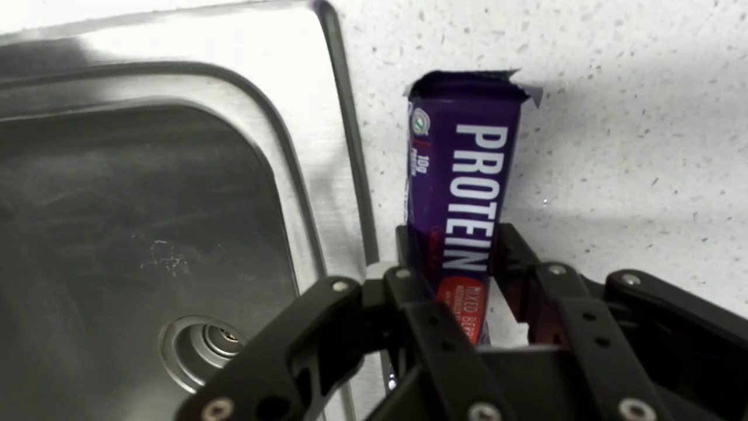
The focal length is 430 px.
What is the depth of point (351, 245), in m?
0.225
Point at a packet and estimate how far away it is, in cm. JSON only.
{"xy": [461, 176], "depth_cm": 14.3}
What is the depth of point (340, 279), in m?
0.127
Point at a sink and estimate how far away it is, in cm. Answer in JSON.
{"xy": [324, 176], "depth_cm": 21.2}
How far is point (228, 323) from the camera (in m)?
0.437
